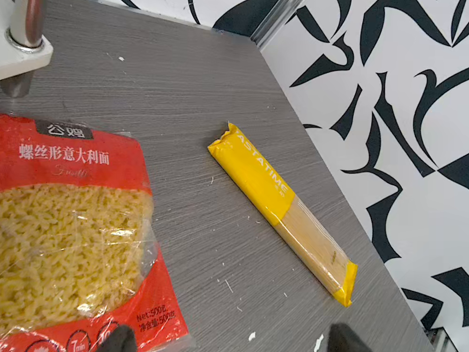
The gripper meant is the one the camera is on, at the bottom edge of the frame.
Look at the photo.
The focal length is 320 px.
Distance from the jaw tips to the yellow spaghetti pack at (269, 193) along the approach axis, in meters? 0.343 m
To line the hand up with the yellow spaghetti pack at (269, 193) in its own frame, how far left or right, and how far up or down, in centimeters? right by 6.6 cm and down by 16.0 cm
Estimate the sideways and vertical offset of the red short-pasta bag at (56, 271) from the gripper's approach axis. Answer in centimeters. left by 13.1 cm and down by 9.0 cm
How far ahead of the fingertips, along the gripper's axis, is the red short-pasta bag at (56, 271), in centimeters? 12.0 cm
